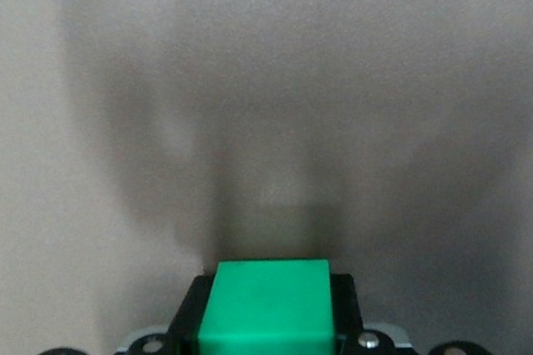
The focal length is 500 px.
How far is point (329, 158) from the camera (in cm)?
15.5
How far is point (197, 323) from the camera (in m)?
0.129
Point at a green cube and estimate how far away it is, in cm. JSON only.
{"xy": [267, 339], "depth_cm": 12.3}
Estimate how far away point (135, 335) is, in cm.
12.6
